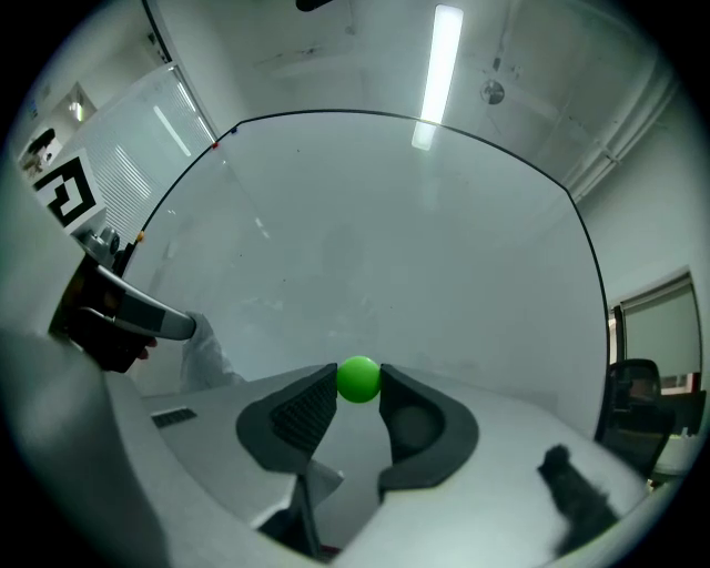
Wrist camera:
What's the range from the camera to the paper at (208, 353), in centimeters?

~15.3 cm

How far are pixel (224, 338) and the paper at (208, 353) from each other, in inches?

~1.2 in

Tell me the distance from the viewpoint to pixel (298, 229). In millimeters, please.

~204 mm

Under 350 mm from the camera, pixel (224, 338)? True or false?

True

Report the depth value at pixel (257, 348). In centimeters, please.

~15.7 cm

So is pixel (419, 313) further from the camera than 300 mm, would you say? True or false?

False

